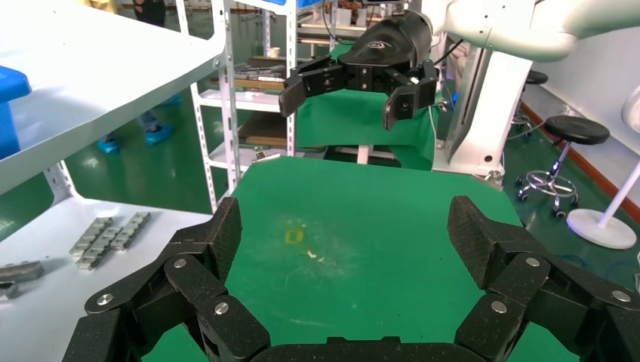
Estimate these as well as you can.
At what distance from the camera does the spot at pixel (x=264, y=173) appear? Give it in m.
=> 0.754 m.
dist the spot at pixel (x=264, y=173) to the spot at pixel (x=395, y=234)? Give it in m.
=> 0.328 m.
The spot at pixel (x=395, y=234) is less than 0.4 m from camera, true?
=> No.
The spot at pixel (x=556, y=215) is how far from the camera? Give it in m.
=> 2.080 m.
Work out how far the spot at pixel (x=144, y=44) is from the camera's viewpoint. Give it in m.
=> 0.593 m.
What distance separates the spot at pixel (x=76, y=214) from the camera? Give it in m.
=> 0.779 m.
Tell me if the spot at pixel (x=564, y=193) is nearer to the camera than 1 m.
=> No.
